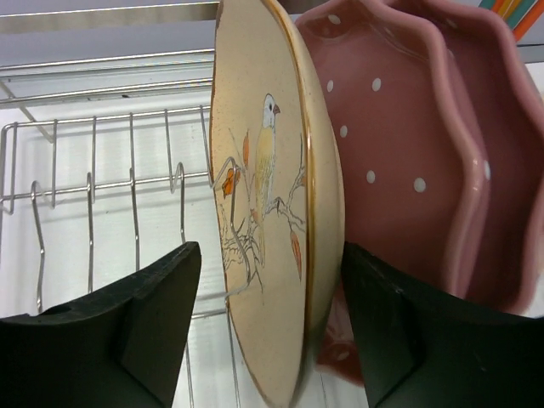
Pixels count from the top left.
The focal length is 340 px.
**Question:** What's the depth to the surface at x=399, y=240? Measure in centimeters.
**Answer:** 12.1

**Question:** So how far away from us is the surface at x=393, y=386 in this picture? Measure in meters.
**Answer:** 0.083

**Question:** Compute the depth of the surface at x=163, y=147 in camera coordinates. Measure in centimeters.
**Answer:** 29.6

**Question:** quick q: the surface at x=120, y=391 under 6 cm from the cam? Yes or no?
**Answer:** no

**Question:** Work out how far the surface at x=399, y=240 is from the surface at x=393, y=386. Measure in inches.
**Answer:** 2.1

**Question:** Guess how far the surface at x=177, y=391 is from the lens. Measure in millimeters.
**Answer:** 242

